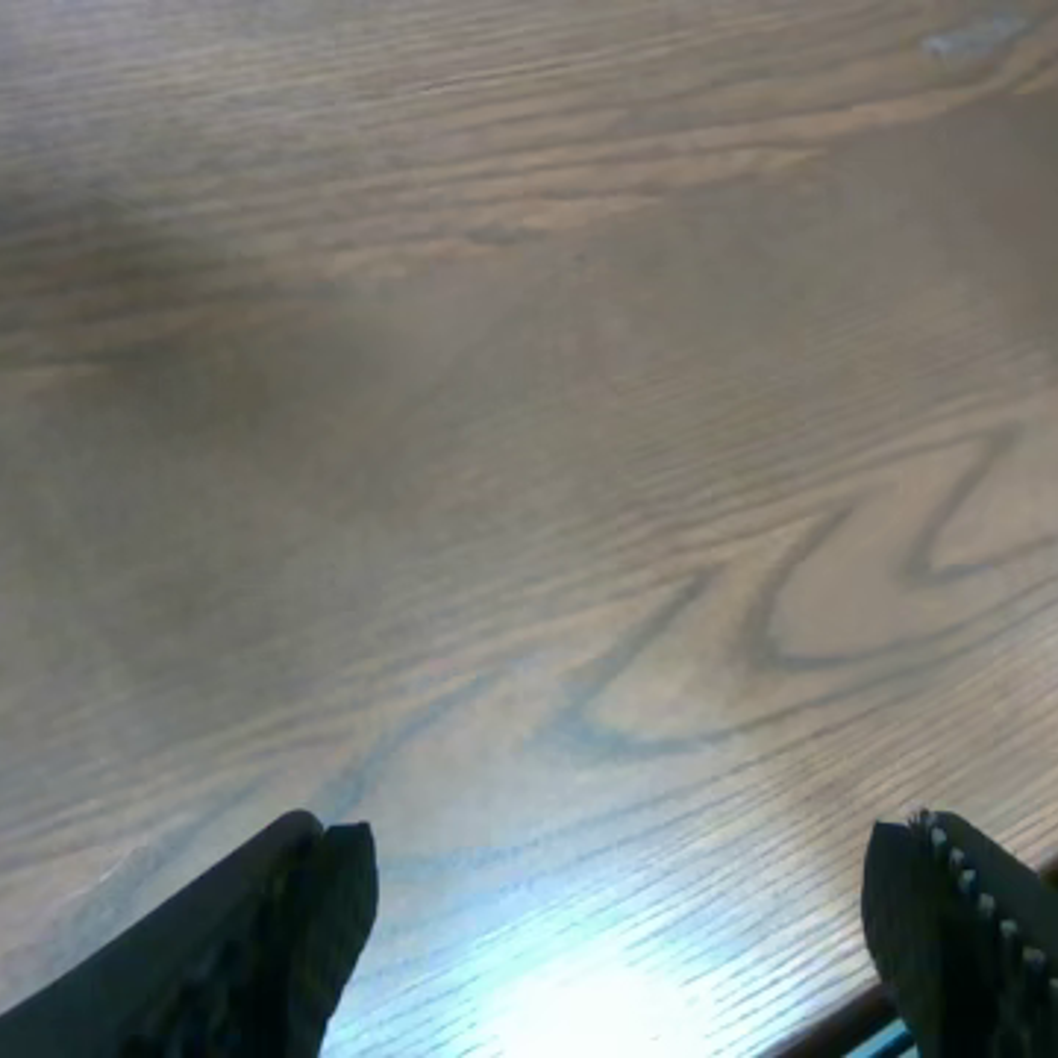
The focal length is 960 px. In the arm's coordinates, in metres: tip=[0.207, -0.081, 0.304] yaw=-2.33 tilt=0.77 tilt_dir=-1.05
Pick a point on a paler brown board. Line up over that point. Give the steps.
Paler brown board: at (580, 436)
Where the gripper would land: (409, 808)
Gap right in the image ≈ 0.066 m
Gap up in the image ≈ 0.169 m
Image right, in the arm's axes = (cos(yaw), sin(yaw)) = (cos(-2.33), sin(-2.33)) = (-0.688, -0.725)
Image up, in the arm's axes = (-sin(yaw), cos(yaw)) = (0.725, -0.688)
Move = gap right × image right + gap up × image up = 0.066 × (-0.688, -0.725) + 0.169 × (0.725, -0.688) = (0.077, -0.164) m
Target = tip + move = (0.207, -0.081) + (0.077, -0.164) = (0.284, -0.245) m
Distance to move = √(0.077² + (-0.164)²) = 0.181 m
Lined up before moving (within 0.02 m)? 0.181 ≥ 0.02, so no
